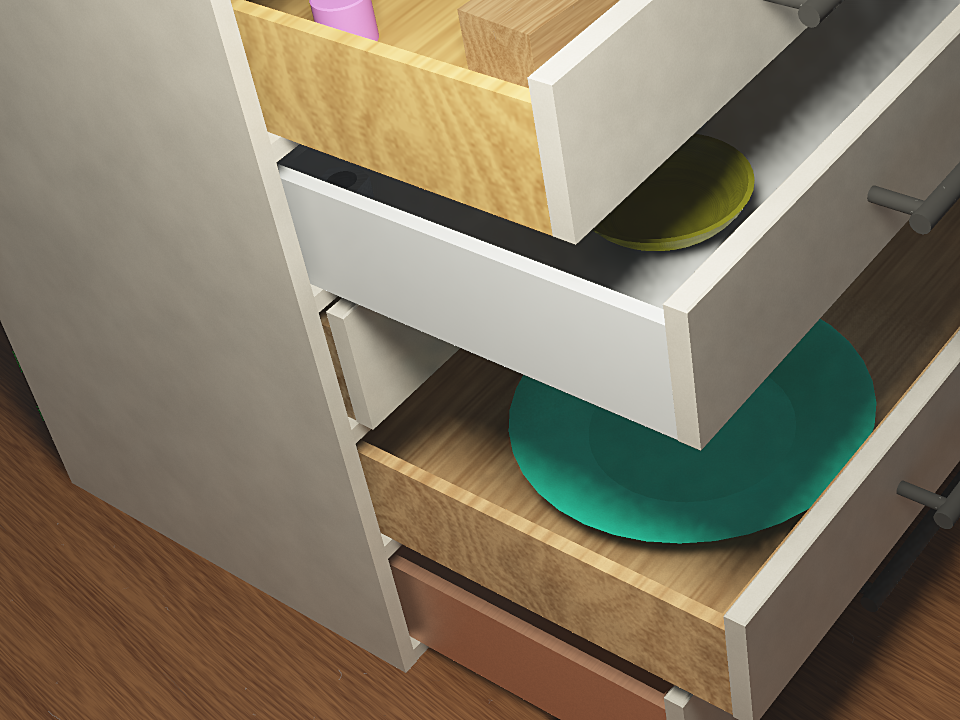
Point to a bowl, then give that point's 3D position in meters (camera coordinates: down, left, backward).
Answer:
(683, 198), at (-0.081, -0.102, -0.886)

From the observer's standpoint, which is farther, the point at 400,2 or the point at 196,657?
the point at 196,657

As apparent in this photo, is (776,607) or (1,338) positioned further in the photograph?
(1,338)

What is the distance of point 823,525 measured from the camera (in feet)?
2.822

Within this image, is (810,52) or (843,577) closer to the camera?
(843,577)

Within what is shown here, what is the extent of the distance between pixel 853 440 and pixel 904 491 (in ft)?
0.229

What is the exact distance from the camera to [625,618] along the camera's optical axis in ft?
2.933

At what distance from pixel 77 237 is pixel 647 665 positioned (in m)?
0.396

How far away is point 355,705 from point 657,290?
360 millimetres

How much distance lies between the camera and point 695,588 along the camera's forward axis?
945 mm

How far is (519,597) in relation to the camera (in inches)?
37.56

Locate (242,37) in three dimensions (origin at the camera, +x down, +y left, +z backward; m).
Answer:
(-0.146, 0.107, -0.796)

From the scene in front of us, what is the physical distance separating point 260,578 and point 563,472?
23.5cm

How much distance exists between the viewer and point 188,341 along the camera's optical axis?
982 mm

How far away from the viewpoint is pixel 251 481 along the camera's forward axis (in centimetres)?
104.3

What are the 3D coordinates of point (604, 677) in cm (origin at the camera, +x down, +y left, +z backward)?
(17.1, -6.7, -94.7)

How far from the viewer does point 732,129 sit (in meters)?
0.930

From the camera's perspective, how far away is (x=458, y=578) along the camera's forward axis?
1.101 meters
